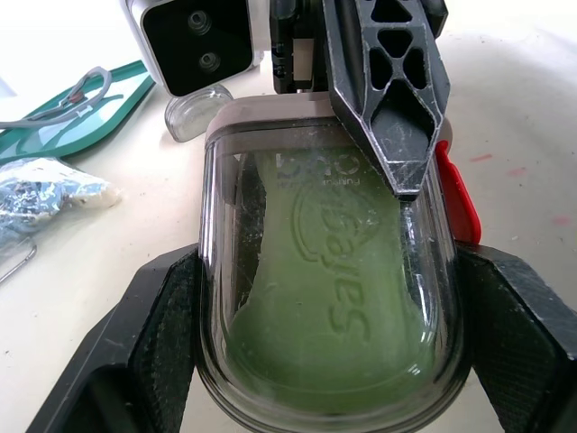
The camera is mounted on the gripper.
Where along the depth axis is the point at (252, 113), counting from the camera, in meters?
Roughly 0.099 m.

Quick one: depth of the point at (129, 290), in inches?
Roughly 2.8 in.

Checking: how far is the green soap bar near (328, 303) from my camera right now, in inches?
Roughly 3.1 in.

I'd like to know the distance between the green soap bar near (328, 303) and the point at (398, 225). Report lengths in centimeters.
Roughly 2.4 cm.

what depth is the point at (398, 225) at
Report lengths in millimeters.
Roughly 82 mm.

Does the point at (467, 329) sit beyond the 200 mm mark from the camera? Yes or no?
No.

